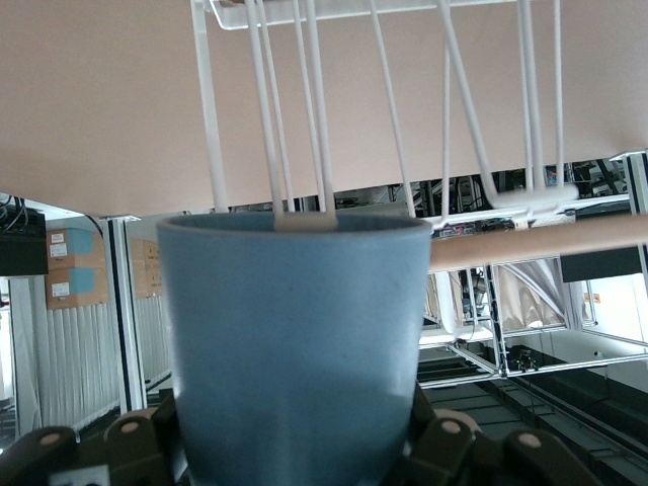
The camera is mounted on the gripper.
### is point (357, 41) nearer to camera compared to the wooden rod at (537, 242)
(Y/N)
N

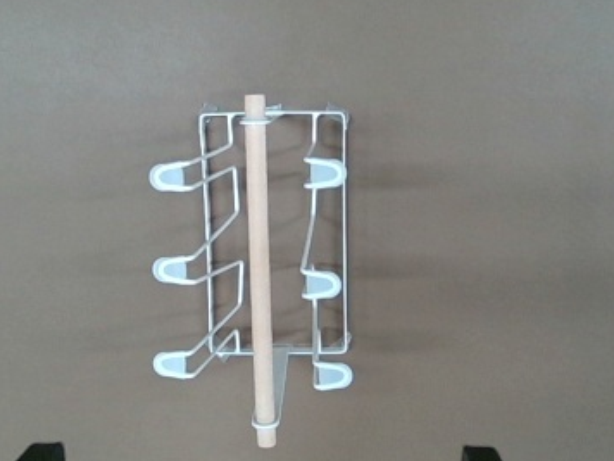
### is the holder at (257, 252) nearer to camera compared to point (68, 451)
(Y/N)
Y

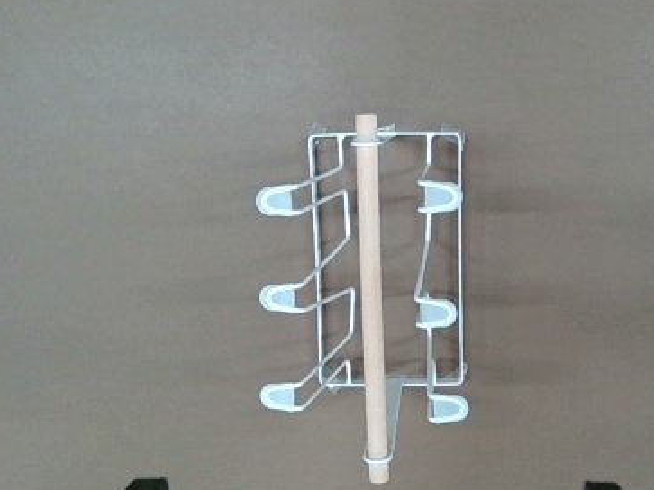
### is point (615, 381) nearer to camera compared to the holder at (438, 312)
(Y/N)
N

